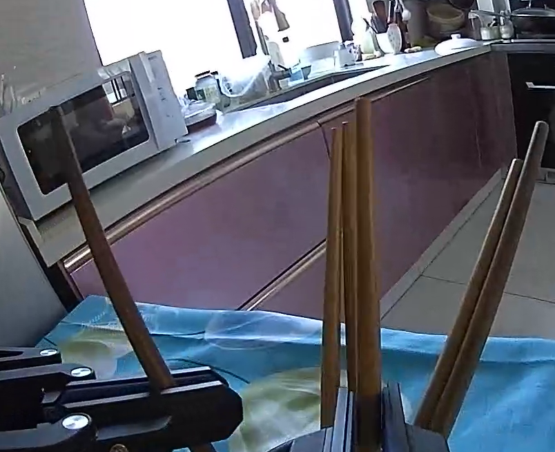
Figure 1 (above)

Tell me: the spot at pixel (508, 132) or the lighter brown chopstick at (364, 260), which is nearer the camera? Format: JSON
{"result": "lighter brown chopstick at (364, 260)"}
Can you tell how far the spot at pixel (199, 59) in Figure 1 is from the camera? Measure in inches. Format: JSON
{"result_in": 64.5}
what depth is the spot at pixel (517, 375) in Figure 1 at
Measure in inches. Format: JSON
{"result_in": 9.3}
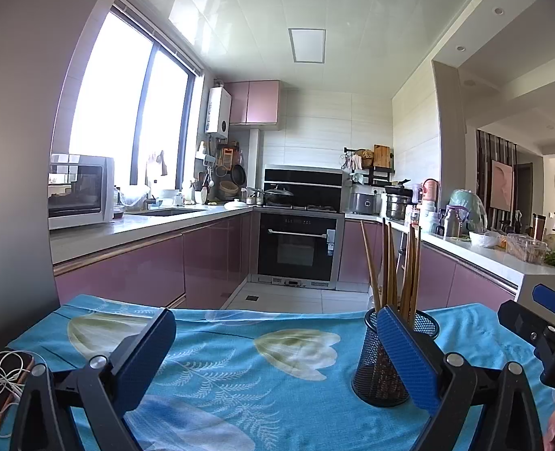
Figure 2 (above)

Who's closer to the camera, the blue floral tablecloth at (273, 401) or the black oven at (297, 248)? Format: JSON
{"result": "blue floral tablecloth"}
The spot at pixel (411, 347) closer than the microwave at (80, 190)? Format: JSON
{"result": true}
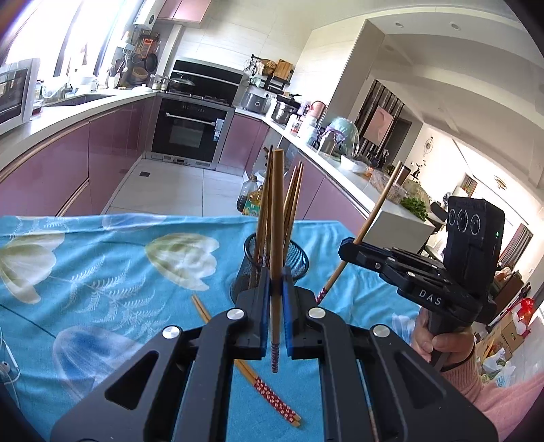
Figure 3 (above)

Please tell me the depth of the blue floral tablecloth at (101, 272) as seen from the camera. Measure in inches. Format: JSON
{"result_in": 8.7}
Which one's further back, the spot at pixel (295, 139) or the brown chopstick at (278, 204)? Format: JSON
{"result": "spot at pixel (295, 139)"}
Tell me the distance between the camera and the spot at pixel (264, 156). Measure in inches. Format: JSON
{"result_in": 84.0}
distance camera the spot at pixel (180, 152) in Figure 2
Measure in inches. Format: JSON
{"result_in": 92.3}
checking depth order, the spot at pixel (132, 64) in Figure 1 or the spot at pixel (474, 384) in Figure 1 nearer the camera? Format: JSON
{"result": "spot at pixel (474, 384) in Figure 1"}
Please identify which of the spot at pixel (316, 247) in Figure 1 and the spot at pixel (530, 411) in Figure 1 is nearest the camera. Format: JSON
{"result": "spot at pixel (530, 411) in Figure 1"}
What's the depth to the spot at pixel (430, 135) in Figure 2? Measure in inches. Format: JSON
{"result_in": 68.5}
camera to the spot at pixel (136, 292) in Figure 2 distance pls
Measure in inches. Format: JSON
{"result_in": 30.4}
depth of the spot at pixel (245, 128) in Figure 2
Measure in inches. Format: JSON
{"result_in": 115.3}
